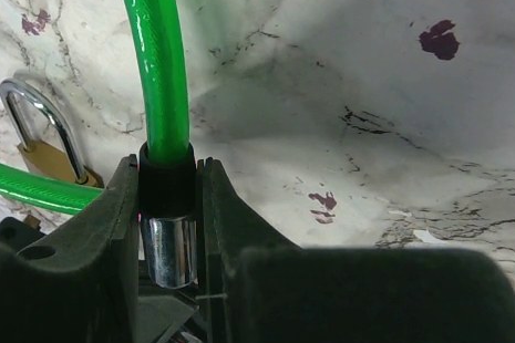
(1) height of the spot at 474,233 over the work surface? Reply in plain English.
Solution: Its height is 0.0 in.
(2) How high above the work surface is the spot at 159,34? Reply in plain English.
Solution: Its height is 0.8 in.
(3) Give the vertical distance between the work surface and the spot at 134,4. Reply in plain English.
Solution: It's 0.8 in up.
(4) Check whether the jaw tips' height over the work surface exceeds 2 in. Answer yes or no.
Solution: no
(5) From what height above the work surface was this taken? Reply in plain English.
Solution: It's 3.4 in up.
